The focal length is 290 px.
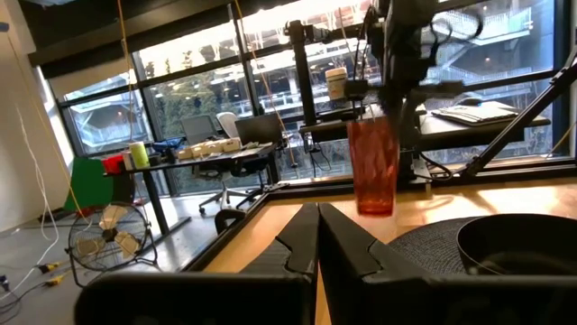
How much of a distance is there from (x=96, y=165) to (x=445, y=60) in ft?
13.63

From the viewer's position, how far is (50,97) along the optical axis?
388.5 cm

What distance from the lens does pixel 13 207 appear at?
3.51 m

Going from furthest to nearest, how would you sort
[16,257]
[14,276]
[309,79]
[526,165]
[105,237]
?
1. [16,257]
2. [14,276]
3. [105,237]
4. [309,79]
5. [526,165]

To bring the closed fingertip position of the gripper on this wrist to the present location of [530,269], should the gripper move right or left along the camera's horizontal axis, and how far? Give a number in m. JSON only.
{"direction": "right", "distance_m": 0.286}

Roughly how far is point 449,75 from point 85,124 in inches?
183.20

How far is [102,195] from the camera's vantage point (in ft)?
11.73

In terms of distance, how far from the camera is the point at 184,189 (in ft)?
12.35

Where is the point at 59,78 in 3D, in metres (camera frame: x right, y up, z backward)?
(-3.093, 1.166, -3.855)

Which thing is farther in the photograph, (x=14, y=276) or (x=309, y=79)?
(x=14, y=276)

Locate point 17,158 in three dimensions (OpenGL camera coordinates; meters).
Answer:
(-3.353, 0.085, -3.535)

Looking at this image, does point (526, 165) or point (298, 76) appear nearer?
point (526, 165)

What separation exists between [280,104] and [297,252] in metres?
3.42

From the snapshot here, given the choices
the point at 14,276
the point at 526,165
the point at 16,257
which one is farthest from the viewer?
the point at 16,257

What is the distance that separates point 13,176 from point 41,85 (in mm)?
1238

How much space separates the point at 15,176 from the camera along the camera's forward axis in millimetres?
3518

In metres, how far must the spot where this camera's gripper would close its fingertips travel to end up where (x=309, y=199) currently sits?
0.68

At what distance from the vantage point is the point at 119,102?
3.86 metres

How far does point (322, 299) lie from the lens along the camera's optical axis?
39.5cm

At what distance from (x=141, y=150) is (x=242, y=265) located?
216.7cm

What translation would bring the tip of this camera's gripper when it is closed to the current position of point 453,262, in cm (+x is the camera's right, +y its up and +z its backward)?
(21.8, -11.7, -29.8)

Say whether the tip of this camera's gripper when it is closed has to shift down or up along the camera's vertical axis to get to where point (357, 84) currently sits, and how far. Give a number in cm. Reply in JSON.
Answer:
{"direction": "up", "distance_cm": 15.2}

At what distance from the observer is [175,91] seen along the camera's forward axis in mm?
3672

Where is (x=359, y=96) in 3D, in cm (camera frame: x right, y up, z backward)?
(11.5, 11.7, -49.4)

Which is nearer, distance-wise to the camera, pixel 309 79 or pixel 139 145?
pixel 309 79

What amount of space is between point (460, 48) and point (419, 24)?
9.825 feet

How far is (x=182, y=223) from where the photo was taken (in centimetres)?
300.7
